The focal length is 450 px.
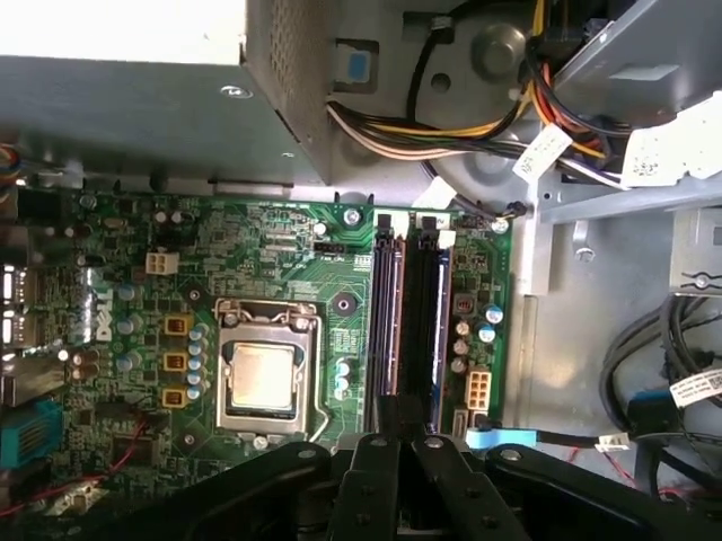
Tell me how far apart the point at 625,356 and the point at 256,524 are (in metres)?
0.208

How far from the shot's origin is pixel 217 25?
0.076 metres

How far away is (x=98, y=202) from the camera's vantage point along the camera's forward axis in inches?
8.74

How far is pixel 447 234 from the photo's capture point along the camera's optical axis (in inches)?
7.79

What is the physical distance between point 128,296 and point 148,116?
128mm

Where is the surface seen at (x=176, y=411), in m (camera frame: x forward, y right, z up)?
(0.227, -0.095, -0.070)

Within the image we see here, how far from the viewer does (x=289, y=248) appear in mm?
221

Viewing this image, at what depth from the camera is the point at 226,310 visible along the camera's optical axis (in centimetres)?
22.0

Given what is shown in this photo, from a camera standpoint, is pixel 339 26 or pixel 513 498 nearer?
pixel 513 498

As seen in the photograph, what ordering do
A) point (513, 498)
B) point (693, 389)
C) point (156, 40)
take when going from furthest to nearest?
point (693, 389)
point (513, 498)
point (156, 40)

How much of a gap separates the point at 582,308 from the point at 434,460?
16.5cm

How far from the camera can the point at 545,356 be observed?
0.783 feet

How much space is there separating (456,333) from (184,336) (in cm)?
13.5

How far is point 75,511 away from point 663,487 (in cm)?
30.2

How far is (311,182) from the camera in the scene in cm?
21.5

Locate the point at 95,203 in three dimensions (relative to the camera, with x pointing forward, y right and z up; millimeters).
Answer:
(221, -133, 36)

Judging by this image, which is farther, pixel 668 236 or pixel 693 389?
pixel 668 236

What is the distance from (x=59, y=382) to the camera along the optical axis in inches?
8.88

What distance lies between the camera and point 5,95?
4.03 inches

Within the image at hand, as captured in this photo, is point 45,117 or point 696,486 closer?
point 45,117

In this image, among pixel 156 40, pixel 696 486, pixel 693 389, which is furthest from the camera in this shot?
pixel 696 486

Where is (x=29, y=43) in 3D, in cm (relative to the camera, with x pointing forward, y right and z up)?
(7.7, -5.8, 4.1)
